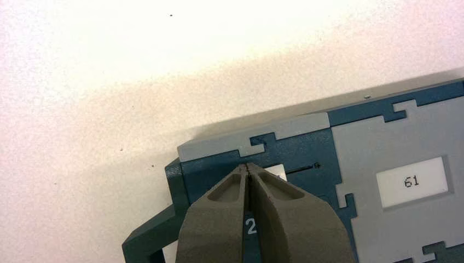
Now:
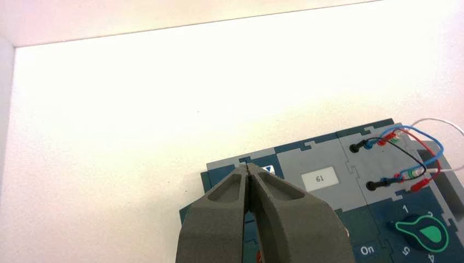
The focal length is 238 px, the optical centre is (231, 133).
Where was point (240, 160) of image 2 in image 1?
[252, 141]
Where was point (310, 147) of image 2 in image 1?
[405, 114]
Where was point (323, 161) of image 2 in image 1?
[426, 146]
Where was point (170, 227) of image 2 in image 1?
[129, 221]
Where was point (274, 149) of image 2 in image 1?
[329, 116]
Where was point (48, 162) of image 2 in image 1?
out of view
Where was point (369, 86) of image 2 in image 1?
out of view
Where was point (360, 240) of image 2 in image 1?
out of view
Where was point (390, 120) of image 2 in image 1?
out of view
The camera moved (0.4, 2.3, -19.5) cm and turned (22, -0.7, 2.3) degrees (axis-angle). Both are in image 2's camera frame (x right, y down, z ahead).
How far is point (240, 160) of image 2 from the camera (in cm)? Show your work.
In image 1: (252, 141)
Lens distortion: small
Without the rotation = (252, 141) rotated by (-22, 0.7, -2.3) degrees = (259, 238)
Disparity in y = 238 - 160 = 78 px
Pixels from centre = 238 - 133 = 105 px
Depth = (focal length * move down - pixels from centre * move ahead) / disparity = (238 * 2.3 - 105 * (-19.5)) / 78 = (547.4 - (-2047.5)) / 78 = 2594.9 / 78 = 33.3 cm
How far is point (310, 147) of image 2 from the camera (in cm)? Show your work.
In image 1: (405, 114)
Lens distortion: small
Without the rotation = (405, 114) rotated by (-22, 0.7, -2.3) degrees = (417, 200)
Disparity in x = 417 - 310 = 107 px
Pixels from centre = 417 - 231 = 186 px
Depth = (focal length * move right - pixels from centre * move ahead) / disparity = (238 * 0.4 - 186 * (-19.5)) / 107 = (95.2 - (-3627)) / 107 = 3722.2 / 107 = 34.8 cm
